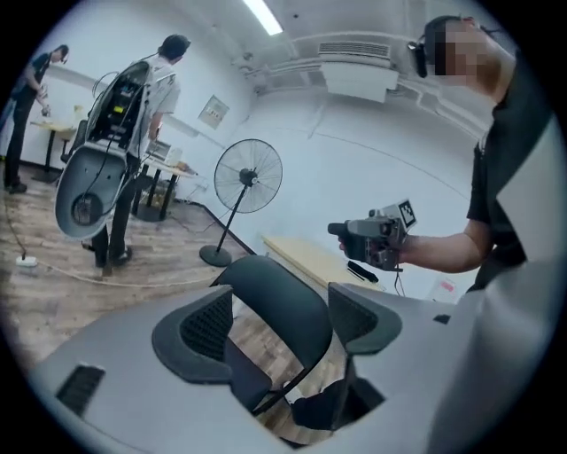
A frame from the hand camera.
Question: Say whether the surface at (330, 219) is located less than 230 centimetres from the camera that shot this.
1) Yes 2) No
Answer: 1

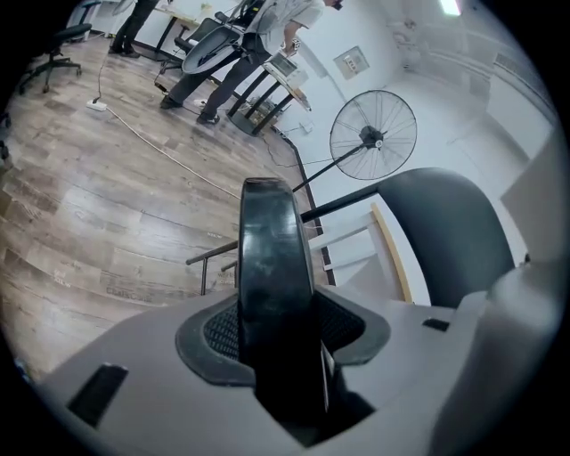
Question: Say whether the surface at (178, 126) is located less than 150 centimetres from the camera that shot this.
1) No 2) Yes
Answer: 2

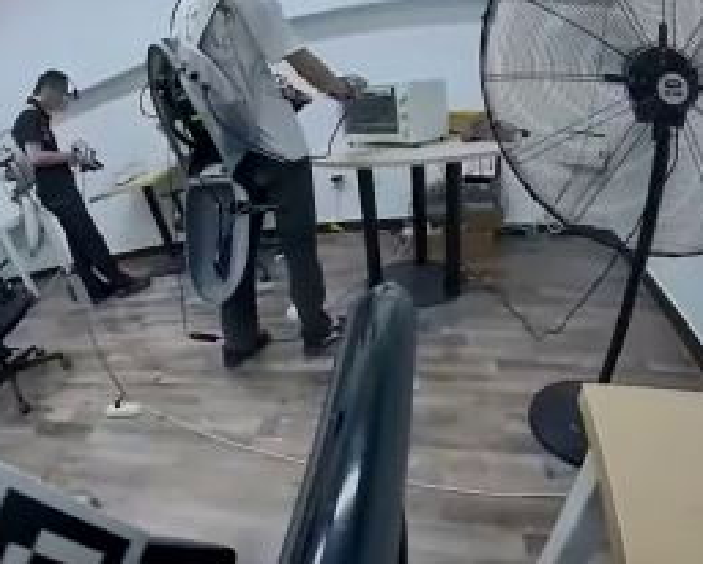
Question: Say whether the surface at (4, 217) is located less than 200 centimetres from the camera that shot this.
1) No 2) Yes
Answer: 1

